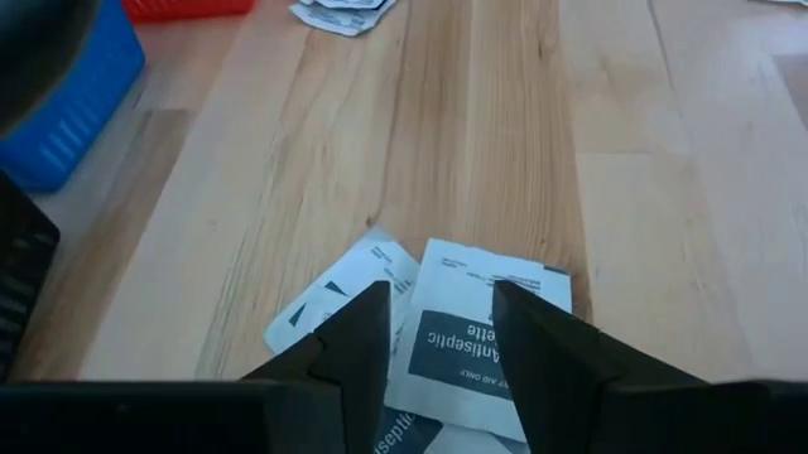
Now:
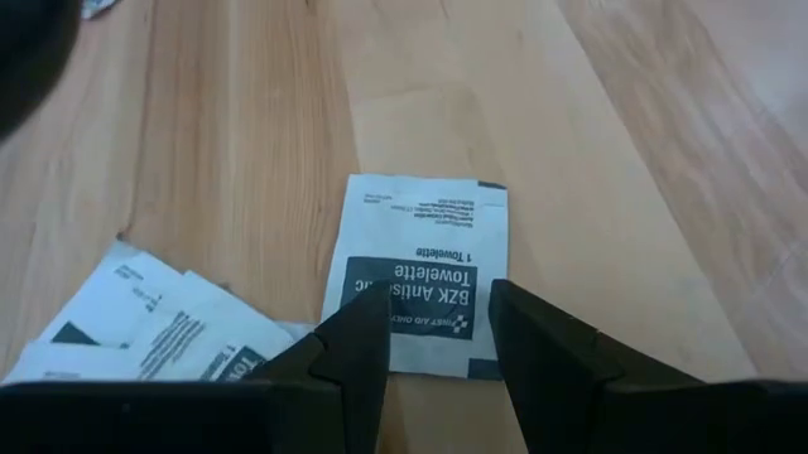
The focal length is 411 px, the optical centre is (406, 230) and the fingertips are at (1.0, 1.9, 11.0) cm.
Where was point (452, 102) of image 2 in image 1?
[672, 171]
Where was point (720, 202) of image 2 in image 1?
out of view
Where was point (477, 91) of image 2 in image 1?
[700, 167]
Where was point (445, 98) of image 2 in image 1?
[665, 166]
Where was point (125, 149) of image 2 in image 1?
[377, 149]
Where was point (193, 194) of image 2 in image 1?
[432, 201]
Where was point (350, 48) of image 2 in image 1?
[579, 102]
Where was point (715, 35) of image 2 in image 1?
out of view
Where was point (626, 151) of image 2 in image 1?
out of view
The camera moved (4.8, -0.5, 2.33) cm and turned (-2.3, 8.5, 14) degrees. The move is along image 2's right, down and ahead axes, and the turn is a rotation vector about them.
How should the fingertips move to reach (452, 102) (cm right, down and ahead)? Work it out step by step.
Same point in image 1: (672, 171)
Lens distortion: small
Without the rotation = (672, 171) rotated by (2.3, -8.5, -14) degrees = (573, 108)
Shift in x = 573 - 452 = 121 px
Pixels from centre = 573 - 406 = 167 px
Depth = (focal length * move right - pixels from centre * move ahead) / shift = (411 * 4.8 - 167 * 2.33) / 121 = (1972.8 - 389.11) / 121 = 1583.69 / 121 = 13.1 cm
Right of the camera = (x - centre x) * depth / focal length = (452 - 406) * 13.1 / 411 = 1.5 cm
Down from the camera = (y - centre y) * depth / focal length = (102 - 230) * 13.1 / 411 = -4.1 cm
From the fingertips = (right, down, depth) - fingertips = (1.5, -4.1, 13.1) - (1.0, 1.9, 11.0) = (0.5, -6.0, 2.1) cm
Between the fingers? no
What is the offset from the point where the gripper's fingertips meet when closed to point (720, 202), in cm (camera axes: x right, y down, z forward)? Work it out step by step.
Same point in image 1: out of view, so can't triangulate
Depth: about 11.0 cm
Right of the camera = (x - centre x) * depth / focal length = (720 - 406) * 11.0 / 411 = 8.4 cm
Down from the camera = (y - centre y) * depth / focal length = (202 - 230) * 11.0 / 411 = -0.7 cm
From the fingertips = (right, down, depth) - fingertips = (8.4, -0.7, 11.0) - (1.0, 1.9, 11.0) = (7.4, -2.6, 0.0) cm
Between the fingers? no
